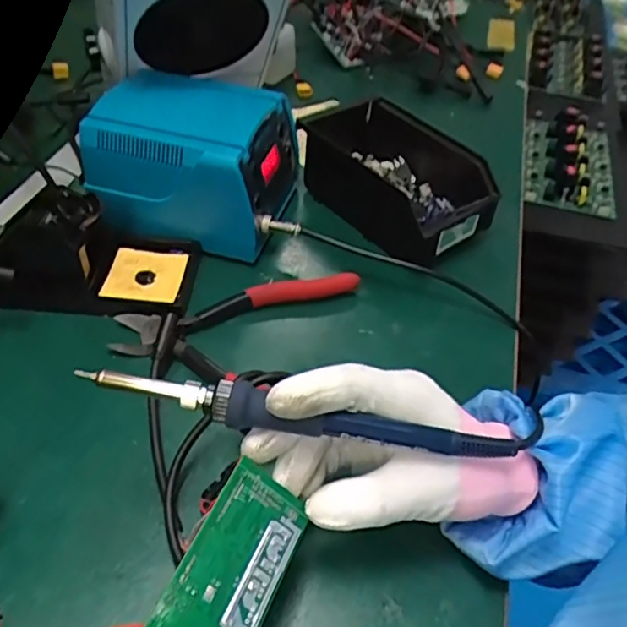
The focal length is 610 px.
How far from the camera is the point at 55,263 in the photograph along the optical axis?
0.429 m

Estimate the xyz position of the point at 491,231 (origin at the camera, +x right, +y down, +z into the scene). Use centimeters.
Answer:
(15.7, -7.2, 53.4)

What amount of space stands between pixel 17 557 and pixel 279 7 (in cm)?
44.2

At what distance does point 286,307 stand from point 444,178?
0.666ft

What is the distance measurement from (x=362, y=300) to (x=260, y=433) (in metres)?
0.212

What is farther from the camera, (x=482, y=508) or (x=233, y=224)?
(x=233, y=224)

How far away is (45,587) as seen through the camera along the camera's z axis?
1.026 feet

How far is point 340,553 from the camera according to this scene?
0.329 m

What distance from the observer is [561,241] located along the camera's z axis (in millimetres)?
956

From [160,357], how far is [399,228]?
8.44 inches

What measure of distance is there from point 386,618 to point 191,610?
114 millimetres

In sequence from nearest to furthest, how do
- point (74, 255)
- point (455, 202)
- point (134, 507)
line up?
point (134, 507)
point (74, 255)
point (455, 202)

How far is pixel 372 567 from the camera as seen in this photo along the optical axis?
1.072 ft

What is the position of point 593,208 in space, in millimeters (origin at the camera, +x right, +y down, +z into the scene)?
(472, -177, 1022)

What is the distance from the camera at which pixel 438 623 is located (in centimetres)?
31.0

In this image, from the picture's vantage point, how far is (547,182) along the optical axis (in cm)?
104.4

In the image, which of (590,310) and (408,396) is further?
(590,310)

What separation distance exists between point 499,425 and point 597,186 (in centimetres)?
88.1

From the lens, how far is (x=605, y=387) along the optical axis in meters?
1.305

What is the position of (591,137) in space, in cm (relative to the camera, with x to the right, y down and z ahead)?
(56.4, -35.8, 123.2)

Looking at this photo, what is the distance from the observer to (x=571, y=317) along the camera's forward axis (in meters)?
1.084

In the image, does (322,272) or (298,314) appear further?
(322,272)

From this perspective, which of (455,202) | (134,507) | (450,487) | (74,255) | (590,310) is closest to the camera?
(450,487)
